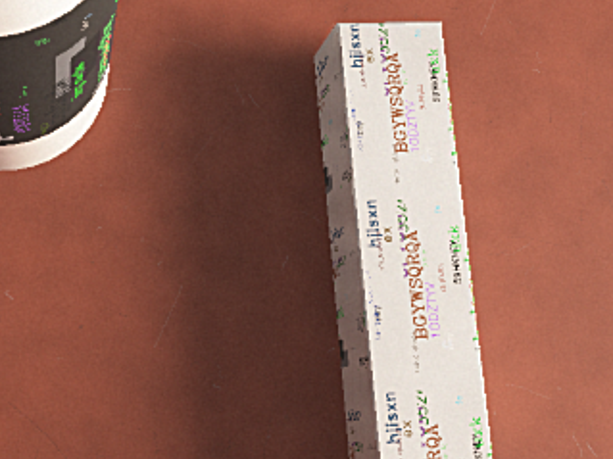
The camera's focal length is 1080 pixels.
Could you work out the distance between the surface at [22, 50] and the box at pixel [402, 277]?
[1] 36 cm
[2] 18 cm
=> 2
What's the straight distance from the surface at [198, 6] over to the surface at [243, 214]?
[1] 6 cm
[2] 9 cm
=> 2
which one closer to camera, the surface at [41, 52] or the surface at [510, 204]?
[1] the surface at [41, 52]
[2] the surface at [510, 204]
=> 1
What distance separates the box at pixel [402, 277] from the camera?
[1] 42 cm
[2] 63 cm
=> 1
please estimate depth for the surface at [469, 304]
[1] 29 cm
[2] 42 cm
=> 2
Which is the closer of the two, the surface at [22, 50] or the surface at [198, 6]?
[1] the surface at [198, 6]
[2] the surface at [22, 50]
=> 2
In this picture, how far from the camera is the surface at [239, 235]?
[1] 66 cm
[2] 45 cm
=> 2
